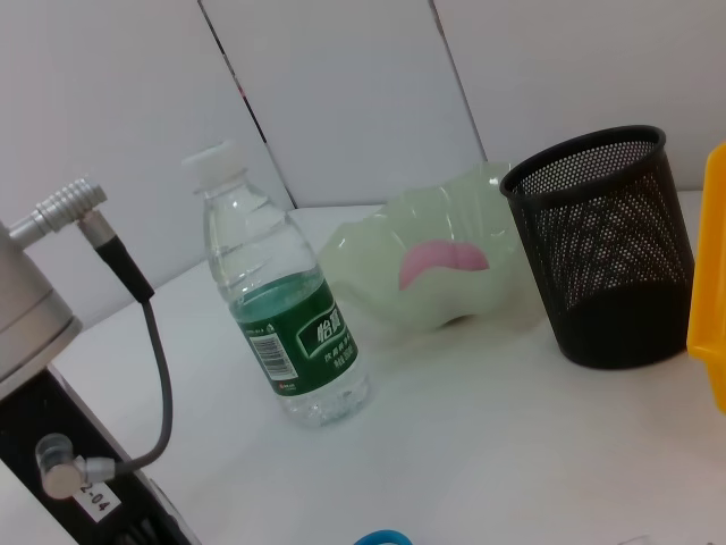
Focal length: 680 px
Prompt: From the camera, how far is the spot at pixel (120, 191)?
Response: Roughly 0.864 m

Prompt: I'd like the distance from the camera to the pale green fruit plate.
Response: Roughly 0.579 m

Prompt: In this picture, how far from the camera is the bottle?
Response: Roughly 0.394 m

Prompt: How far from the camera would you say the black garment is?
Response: Black garment not visible

